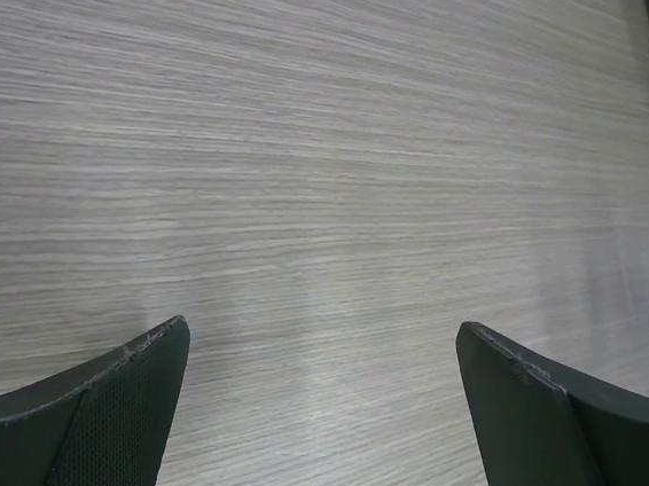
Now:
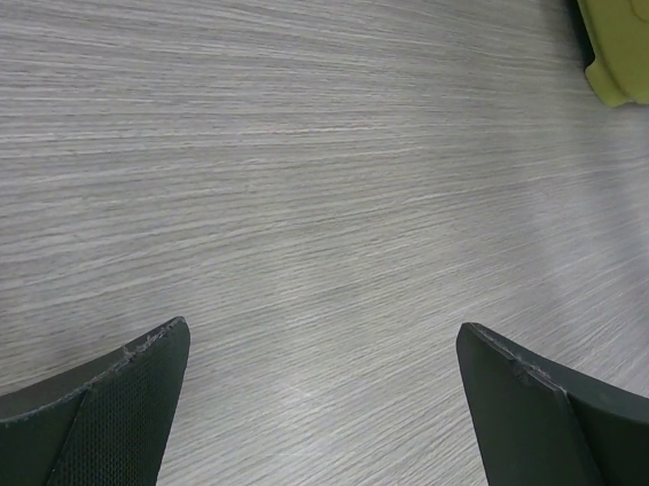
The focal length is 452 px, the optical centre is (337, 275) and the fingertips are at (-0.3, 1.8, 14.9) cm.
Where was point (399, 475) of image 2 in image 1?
out of view
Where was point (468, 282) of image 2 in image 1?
[533, 318]
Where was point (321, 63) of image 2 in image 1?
[415, 91]
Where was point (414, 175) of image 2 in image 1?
[491, 207]
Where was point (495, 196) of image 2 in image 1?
[569, 237]
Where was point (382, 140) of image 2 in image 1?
[464, 169]
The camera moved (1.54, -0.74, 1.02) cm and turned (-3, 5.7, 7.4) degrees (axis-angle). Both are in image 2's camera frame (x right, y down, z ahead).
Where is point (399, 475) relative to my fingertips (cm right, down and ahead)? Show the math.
Same point in image 1: out of view, so can't triangulate
Depth: about 26.3 cm
Right of the camera = (x - centre x) * depth / focal length = (399 - 337) * 26.3 / 452 = 3.6 cm
Down from the camera = (y - centre y) * depth / focal length = (475 - 275) * 26.3 / 452 = 11.6 cm
From the fingertips = (right, down, depth) - fingertips = (3.6, 11.6, 26.3) - (-0.3, 1.8, 14.9) = (3.9, 9.8, 11.4) cm
Between the fingers? no
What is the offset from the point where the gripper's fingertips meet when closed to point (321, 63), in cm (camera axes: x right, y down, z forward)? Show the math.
Same point in image 1: (415, 91)
Lens distortion: small
Corrected for the turn = (415, 91) rotated by (3, -5.7, -7.4) degrees = (345, 59)
Parallax in x = 345 - 321 = 24 px
Pixels from centre = 345 - 337 = 8 px
Depth = (focal length * move right - pixels from centre * move ahead) / parallax = (452 * 1.54 - 8 * 1.02) / 24 = (696.08 - 8.16) / 24 = 687.92 / 24 = 28.7 cm
Right of the camera = (x - centre x) * depth / focal length = (321 - 337) * 28.7 / 452 = -1.0 cm
Down from the camera = (y - centre y) * depth / focal length = (63 - 275) * 28.7 / 452 = -13.5 cm
From the fingertips = (right, down, depth) - fingertips = (-1.0, -13.5, 28.7) - (-0.3, 1.8, 14.9) = (-0.7, -15.3, 13.8) cm
Between the fingers? no
